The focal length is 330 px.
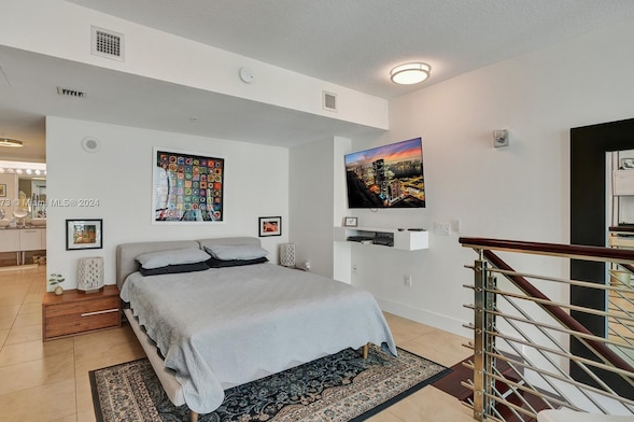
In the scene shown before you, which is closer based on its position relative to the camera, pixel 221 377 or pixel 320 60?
pixel 221 377

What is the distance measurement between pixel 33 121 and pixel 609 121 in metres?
5.71

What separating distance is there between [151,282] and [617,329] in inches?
157

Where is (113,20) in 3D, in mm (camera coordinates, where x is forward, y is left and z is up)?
(2284, 1474, 1375)

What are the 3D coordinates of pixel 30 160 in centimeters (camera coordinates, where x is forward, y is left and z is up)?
(629, 571, 100)

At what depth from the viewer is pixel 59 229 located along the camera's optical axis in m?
3.62

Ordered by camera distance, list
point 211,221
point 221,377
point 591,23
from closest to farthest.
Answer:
point 221,377 → point 591,23 → point 211,221

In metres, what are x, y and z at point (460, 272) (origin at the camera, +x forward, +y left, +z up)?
(3.48, -1.49, -0.64)

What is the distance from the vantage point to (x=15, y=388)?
239cm

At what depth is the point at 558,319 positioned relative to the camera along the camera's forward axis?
5.11ft

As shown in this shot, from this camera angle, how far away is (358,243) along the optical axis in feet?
15.2

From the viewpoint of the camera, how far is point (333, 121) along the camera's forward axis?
147 inches

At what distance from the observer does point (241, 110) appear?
3.31m

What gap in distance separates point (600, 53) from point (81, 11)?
3838 millimetres

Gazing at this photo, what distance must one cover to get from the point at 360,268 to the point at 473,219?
176 cm

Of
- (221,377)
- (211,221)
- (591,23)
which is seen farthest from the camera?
(211,221)

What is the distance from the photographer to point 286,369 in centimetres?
252

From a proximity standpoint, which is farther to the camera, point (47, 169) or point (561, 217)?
point (47, 169)

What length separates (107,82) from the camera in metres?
2.55

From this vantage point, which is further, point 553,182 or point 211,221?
point 211,221

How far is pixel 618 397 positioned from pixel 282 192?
4559 mm

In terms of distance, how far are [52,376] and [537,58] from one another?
484 centimetres

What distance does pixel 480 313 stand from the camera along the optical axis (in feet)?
6.04
